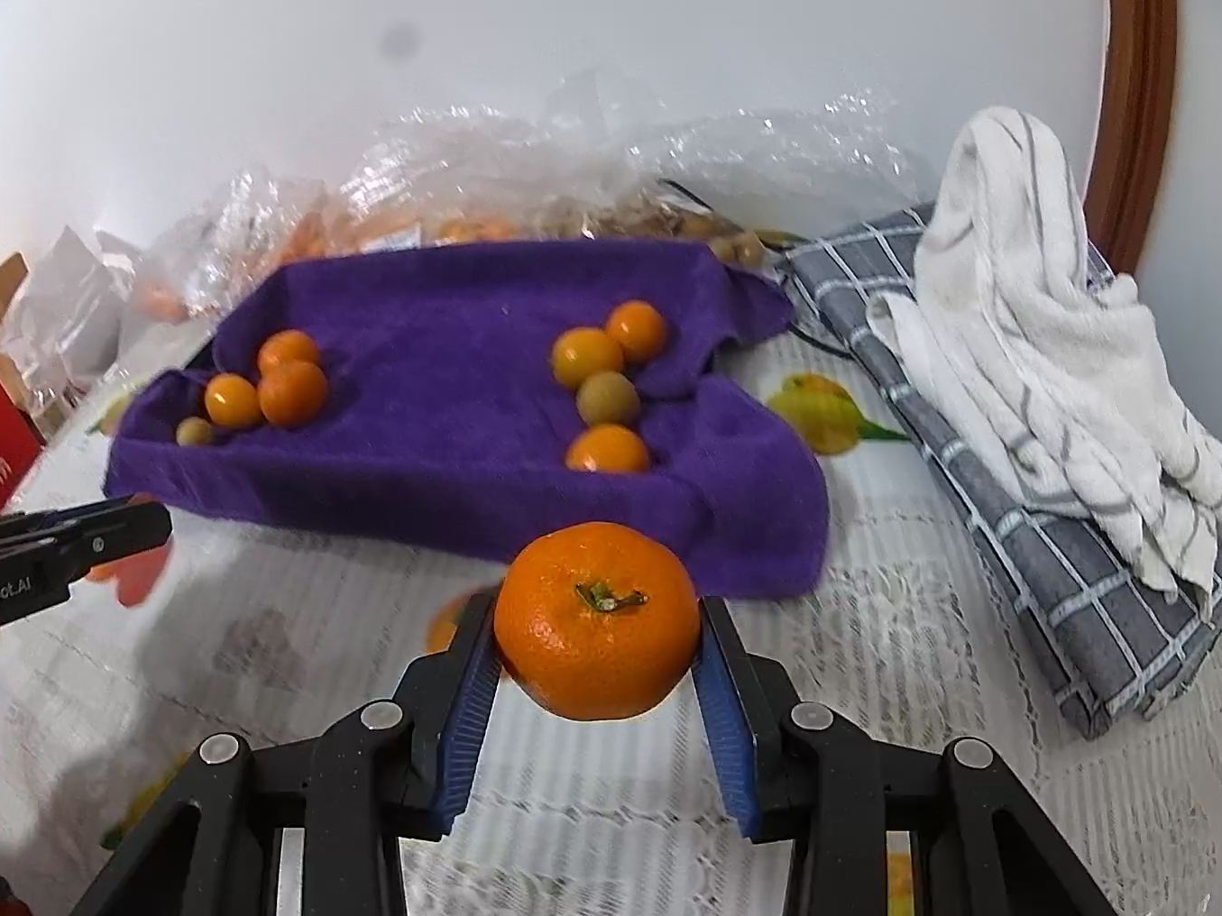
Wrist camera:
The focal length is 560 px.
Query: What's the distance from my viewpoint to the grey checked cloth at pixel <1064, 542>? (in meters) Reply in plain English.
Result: The z-distance from the camera to the grey checked cloth at pixel <1064, 542> is 0.163 meters.
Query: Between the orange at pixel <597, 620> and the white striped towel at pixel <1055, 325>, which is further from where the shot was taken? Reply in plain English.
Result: Of the white striped towel at pixel <1055, 325> and the orange at pixel <597, 620>, the one sitting further away is the white striped towel.
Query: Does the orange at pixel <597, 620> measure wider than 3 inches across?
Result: Nope
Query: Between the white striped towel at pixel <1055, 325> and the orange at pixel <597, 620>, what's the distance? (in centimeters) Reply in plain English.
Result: Measured in 3D, the distance from the white striped towel at pixel <1055, 325> to the orange at pixel <597, 620> is 22.8 centimeters.
